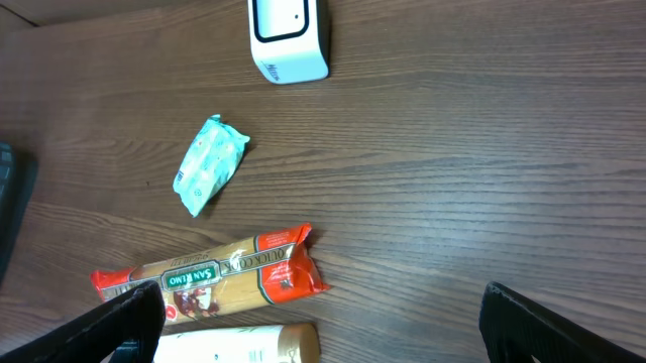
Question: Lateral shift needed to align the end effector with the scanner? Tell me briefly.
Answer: Roughly 3.7 centimetres left for the scanner.

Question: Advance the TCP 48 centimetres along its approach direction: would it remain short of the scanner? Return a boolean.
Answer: false

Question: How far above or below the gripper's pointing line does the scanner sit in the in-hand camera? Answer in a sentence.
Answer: Go 6.3 centimetres up.

